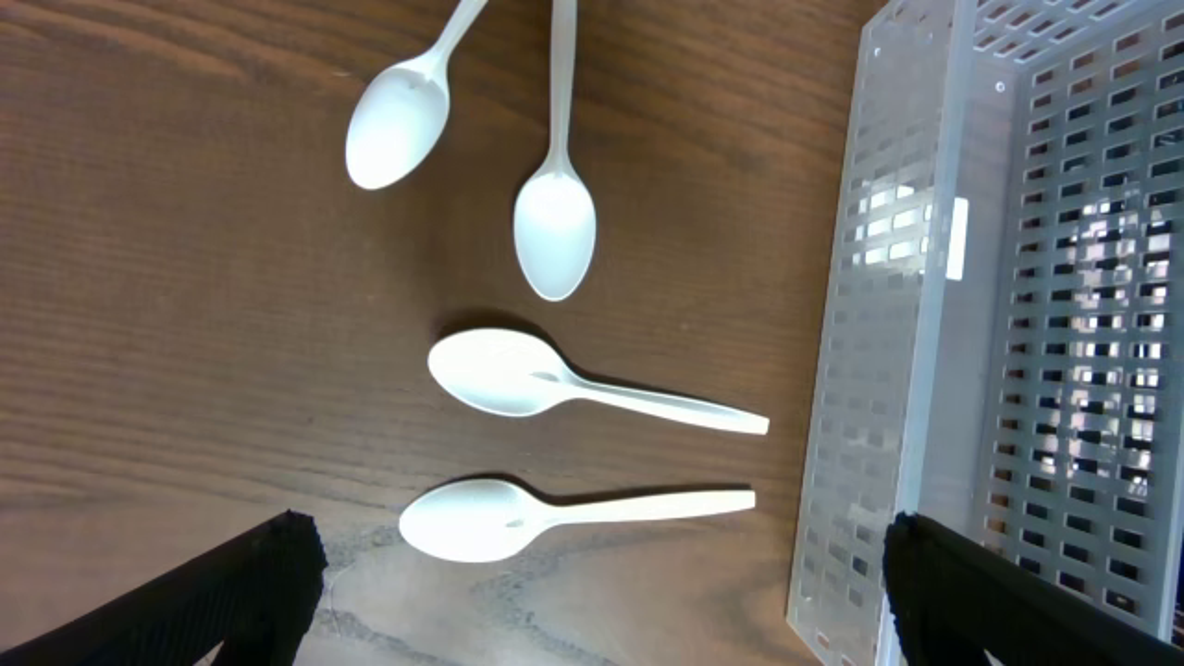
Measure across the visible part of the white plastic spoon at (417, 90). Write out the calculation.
Actual span ≈ 3.2 cm
Edges: (381, 73), (448, 106)
Apparent span = √((448 − 381)² + (106 − 73)²) = 75 px
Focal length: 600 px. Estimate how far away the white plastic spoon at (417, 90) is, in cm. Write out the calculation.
Distance from the camera = focal length × actual span / apparent span = 600 × 3.2 / 75 = 25.6 cm
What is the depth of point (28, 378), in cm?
23.7
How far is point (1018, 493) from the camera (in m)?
0.306
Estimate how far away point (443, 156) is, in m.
0.271
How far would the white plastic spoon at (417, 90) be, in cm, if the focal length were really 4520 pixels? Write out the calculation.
Distance from the camera = focal length × actual span / apparent span = 4520 × 3.2 / 75 = 192.9 cm
